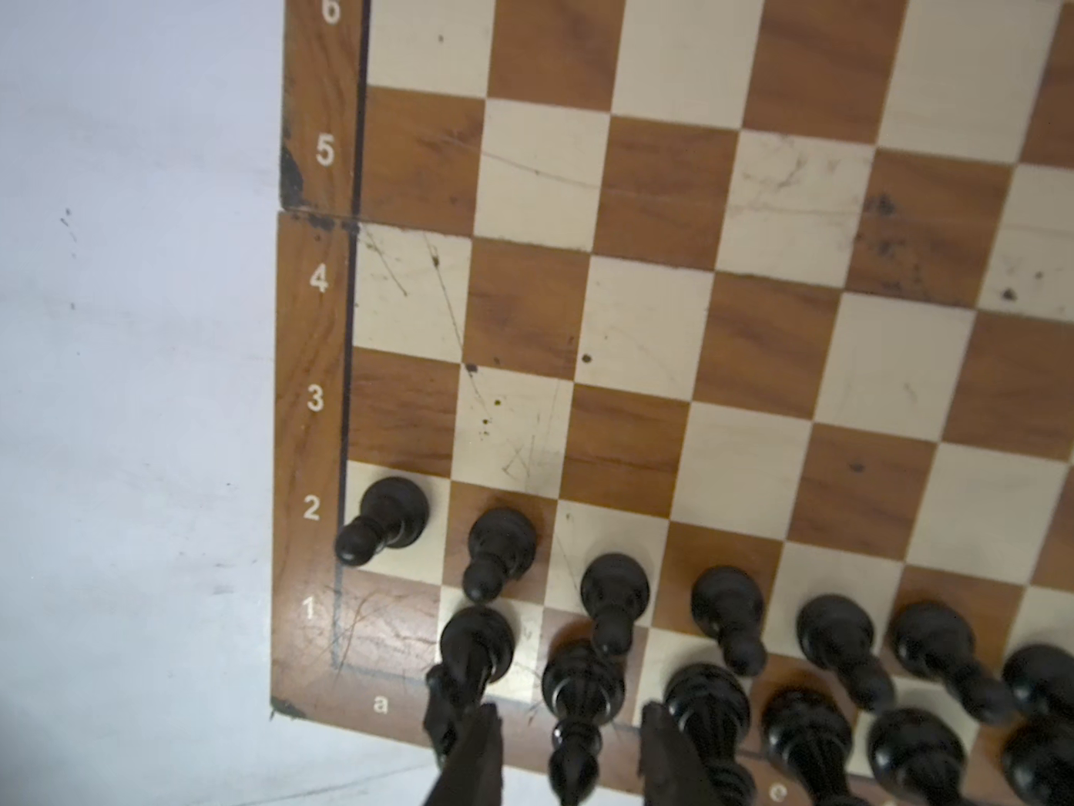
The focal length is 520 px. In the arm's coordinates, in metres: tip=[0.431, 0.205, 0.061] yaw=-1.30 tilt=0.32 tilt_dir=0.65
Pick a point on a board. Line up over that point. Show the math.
Board: at (886, 241)
Going straight down, the gripper lands at: (574, 650)
Offset right in the picture: about 0.062 m
Offset up in the picture: about 0.084 m
Picture right, in the arm's axes = (cos(yaw), sin(yaw)) = (cos(-1.30), sin(-1.30)) = (0.267, -0.964)
Picture up, in the arm's axes = (-sin(yaw), cos(yaw)) = (0.964, 0.267)
Move = offset right * picture right + offset up * picture up = 0.062 * (0.267, -0.964) + 0.084 * (0.964, 0.267) = (0.098, -0.037) m
New position = tip + move = (0.431, 0.205) + (0.098, -0.037) = (0.529, 0.168) m
Length of the move = sqrt(0.098^2 + (-0.037)^2) = 0.105 m
Lined up before moving (within 0.02 m)? 0.105 >= 0.02, so no
